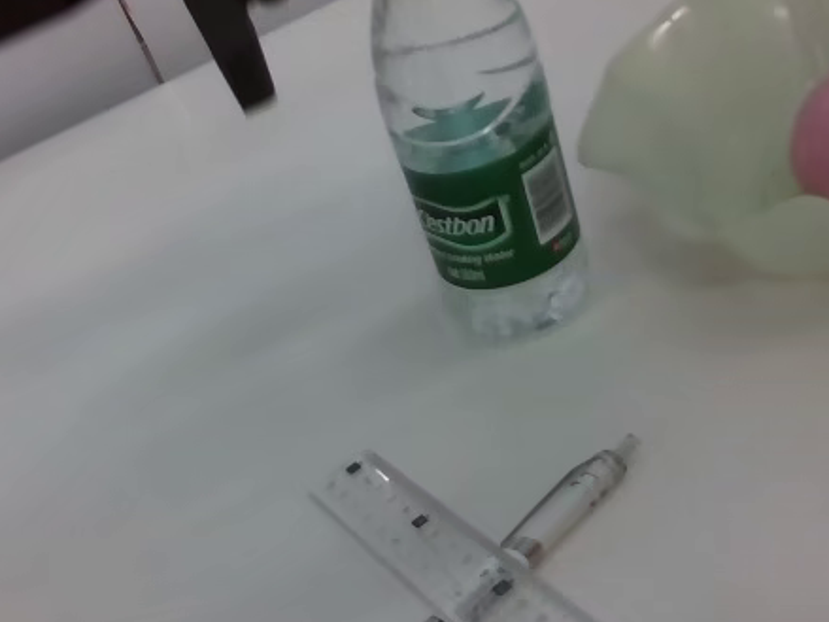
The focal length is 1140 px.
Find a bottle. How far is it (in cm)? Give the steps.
Pixel: (484, 182)
Opposite edges: (393, 148), (550, 109)
Apparent size = √((550 - 393)² + (148 - 109)²) = 162 px
Real size ≈ 5.8 cm
Distance = focal length · real size / apparent size = 1140 · 5.8 / 162 = 40.8 cm
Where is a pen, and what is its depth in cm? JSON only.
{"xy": [578, 503], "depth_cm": 37.0}
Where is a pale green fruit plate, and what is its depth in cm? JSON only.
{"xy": [692, 123], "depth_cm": 49.3}
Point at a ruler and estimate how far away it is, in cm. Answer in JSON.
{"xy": [474, 587], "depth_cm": 36.1}
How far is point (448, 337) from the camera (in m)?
0.472
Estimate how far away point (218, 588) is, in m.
0.404
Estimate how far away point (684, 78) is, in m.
0.497
